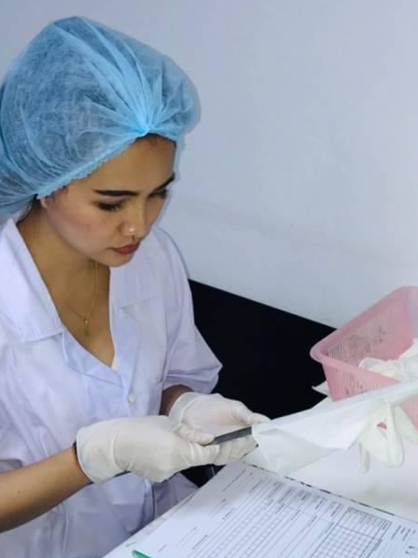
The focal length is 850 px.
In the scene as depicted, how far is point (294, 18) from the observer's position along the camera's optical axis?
172 centimetres

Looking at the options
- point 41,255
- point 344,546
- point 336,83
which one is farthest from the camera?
point 336,83

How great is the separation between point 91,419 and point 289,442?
0.37 metres

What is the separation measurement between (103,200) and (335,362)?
1.61ft

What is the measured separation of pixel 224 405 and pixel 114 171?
418 mm

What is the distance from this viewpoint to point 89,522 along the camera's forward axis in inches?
55.1

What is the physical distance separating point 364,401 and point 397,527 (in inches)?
7.4

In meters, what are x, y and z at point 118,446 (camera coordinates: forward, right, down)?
(1.21, -0.13, 0.24)

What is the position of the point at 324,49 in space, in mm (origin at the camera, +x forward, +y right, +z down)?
(1694, 231, -458)

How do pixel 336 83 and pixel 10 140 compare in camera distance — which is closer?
pixel 10 140

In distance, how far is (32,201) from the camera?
1.39m

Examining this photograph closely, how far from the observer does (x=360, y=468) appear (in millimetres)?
1307

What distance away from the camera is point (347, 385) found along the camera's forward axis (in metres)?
1.46

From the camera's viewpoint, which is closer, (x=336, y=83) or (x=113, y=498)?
(x=113, y=498)

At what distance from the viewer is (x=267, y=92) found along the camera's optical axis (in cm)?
181

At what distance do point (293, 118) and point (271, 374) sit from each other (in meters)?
0.58

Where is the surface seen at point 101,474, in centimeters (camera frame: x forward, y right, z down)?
(123, -15, 28)

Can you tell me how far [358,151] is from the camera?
1.71 m

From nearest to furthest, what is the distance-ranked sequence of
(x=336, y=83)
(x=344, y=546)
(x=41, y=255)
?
(x=344, y=546) → (x=41, y=255) → (x=336, y=83)

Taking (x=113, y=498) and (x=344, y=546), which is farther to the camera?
(x=113, y=498)

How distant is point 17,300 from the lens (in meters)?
1.29

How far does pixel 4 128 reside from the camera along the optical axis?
1.25m

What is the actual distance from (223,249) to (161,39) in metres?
0.50
